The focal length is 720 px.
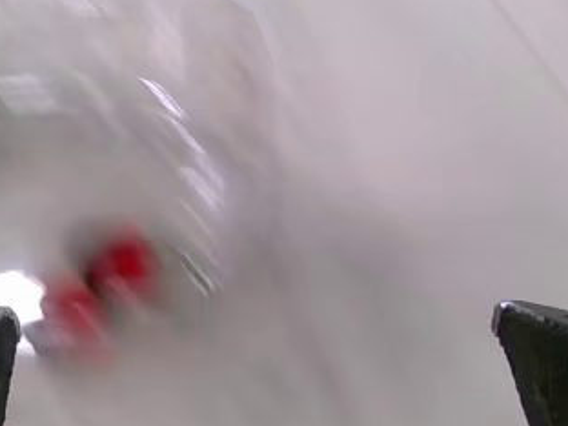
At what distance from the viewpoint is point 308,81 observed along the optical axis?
34.7 cm

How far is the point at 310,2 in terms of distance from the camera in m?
0.378

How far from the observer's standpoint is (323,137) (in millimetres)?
328

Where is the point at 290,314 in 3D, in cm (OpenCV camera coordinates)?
(0.2, 3.9, 27.8)

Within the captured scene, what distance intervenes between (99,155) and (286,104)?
89mm

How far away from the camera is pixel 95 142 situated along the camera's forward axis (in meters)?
0.316

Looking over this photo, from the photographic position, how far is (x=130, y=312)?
0.270m

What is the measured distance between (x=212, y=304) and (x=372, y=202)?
0.084 meters

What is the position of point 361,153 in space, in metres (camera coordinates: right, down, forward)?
(0.033, -0.026, 0.326)

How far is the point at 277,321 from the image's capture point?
0.904 ft

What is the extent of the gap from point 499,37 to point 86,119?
0.211 meters

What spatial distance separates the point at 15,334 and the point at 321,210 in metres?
0.215

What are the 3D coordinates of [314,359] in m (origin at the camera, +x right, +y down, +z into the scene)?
(0.011, 0.055, 0.269)

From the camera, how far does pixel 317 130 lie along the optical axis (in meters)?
0.331

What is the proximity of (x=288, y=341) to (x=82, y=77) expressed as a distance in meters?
0.162

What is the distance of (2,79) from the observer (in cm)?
32.9

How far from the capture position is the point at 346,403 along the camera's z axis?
26.2 centimetres

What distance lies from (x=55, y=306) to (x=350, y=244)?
0.122 m
